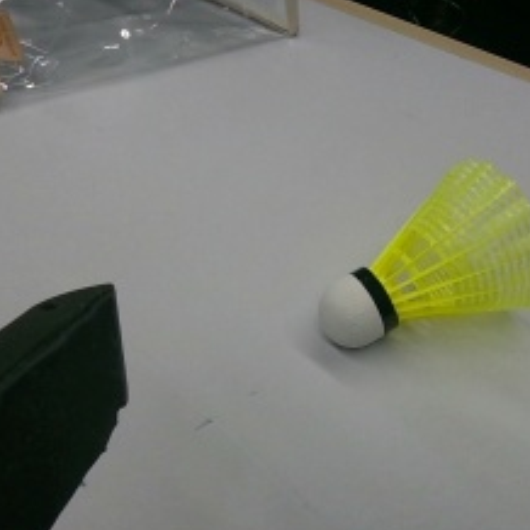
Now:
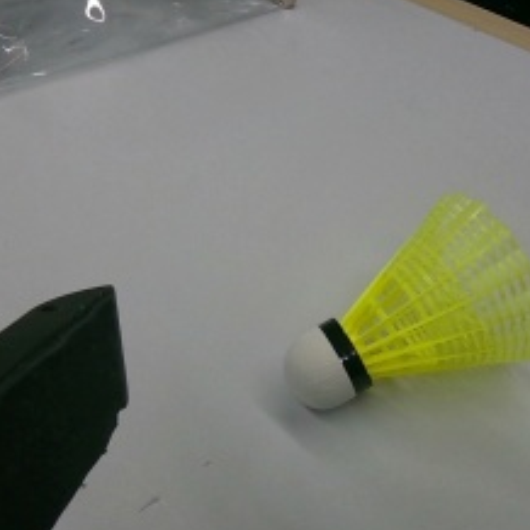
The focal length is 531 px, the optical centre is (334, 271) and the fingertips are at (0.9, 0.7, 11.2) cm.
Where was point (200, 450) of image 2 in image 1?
[245, 383]
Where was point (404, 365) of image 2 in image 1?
[426, 305]
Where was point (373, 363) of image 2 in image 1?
[399, 302]
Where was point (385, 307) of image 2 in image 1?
[409, 253]
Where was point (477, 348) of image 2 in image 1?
[490, 287]
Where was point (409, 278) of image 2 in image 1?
[429, 228]
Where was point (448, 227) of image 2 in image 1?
[460, 185]
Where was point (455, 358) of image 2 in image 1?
[471, 297]
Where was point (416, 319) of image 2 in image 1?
[436, 261]
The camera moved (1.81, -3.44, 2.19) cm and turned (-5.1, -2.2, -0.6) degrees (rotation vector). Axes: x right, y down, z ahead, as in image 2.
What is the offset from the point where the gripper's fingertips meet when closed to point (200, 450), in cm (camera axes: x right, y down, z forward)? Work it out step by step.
Same point in image 1: (245, 383)
Lens distortion: small
Corrected for the turn = (245, 383) rotated by (5.1, 2.2, 0.6) degrees = (266, 333)
Parallax in y = 333 - 450 = -117 px
Pixels from centre = 333 - 271 = 62 px
Depth = (focal length * move down - pixels from centre * move ahead) / parallax = (531 * (-3.44) - 62 * 2.19) / (-117) = (-1826.64 - 135.78) / (-117) = -1962.42 / (-117) = 16.8 cm
Right of the camera = (x - centre x) * depth / focal length = (200 - 334) * 16.8 / 531 = -4.2 cm
Down from the camera = (y - centre y) * depth / focal length = (450 - 271) * 16.8 / 531 = 5.7 cm
From the fingertips = (right, down, depth) - fingertips = (-4.2, 5.7, 16.8) - (0.9, 0.7, 11.2) = (-5.1, 5.0, 5.6) cm
Is that point where the fingertips would close? no
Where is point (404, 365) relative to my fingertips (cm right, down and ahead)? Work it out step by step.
Same point in image 1: (426, 305)
Lens distortion: small
Corrected for the turn = (426, 305) rotated by (5.1, 2.2, 0.6) degrees = (447, 259)
Parallax in y = 259 - 365 = -106 px
Pixels from centre = 259 - 271 = -12 px
Depth = (focal length * move down - pixels from centre * move ahead) / parallax = (531 * (-3.44) - (-12) * 2.19) / (-106) = (-1826.64 - (-26.28)) / (-106) = -1800.36 / (-106) = 17.0 cm
Right of the camera = (x - centre x) * depth / focal length = (404 - 334) * 17.0 / 531 = 2.2 cm
Down from the camera = (y - centre y) * depth / focal length = (365 - 271) * 17.0 / 531 = 3.0 cm
From the fingertips = (right, down, depth) - fingertips = (2.2, 3.0, 17.0) - (0.9, 0.7, 11.2) = (1.3, 2.3, 5.8) cm
Is that point where the fingertips would close? no
